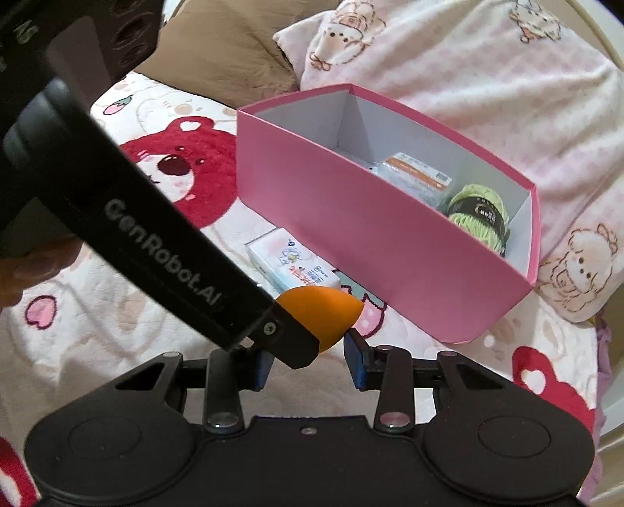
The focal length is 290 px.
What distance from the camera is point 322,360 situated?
0.213 meters

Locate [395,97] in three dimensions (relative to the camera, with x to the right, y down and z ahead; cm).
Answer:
(12.1, -23.9, 34.0)

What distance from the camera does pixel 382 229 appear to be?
0.213 meters

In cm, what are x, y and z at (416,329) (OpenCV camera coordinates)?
(9.8, 5.4, 24.8)

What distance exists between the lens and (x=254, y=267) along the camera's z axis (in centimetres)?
26.1

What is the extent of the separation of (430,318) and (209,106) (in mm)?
489

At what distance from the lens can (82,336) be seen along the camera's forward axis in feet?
0.559

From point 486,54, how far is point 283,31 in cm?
31.9

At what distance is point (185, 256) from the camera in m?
0.056

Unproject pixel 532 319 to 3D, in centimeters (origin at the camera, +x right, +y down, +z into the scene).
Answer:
(27.4, 6.1, 27.5)

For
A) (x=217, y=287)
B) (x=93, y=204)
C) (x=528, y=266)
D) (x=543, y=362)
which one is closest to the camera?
(x=93, y=204)

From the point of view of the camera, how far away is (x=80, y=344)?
0.544ft

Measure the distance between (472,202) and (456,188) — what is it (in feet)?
0.237

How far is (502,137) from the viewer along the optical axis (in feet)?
0.944

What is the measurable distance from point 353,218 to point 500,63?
318mm

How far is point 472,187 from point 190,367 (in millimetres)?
343

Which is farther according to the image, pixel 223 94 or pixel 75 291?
pixel 223 94

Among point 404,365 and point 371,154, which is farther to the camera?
point 371,154

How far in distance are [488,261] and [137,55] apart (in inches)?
9.29

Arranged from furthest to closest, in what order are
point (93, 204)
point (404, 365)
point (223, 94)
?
point (223, 94) → point (404, 365) → point (93, 204)

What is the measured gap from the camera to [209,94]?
18.00 inches

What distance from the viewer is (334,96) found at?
336mm

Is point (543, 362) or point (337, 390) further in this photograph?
point (543, 362)
